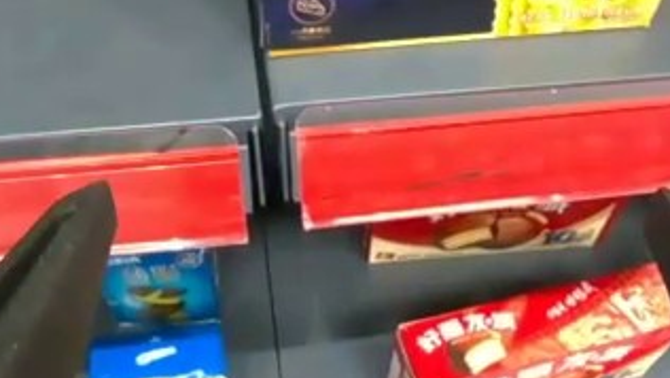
camera proximity the spot at pixel 353,279 vs the red shelf fronts at 618,145: The red shelf fronts at 618,145
camera depth of the spot at pixel 147,35: 249 millimeters
range delta the spot at pixel 140,285 minus the spot at pixel 194,75: 285 millimeters
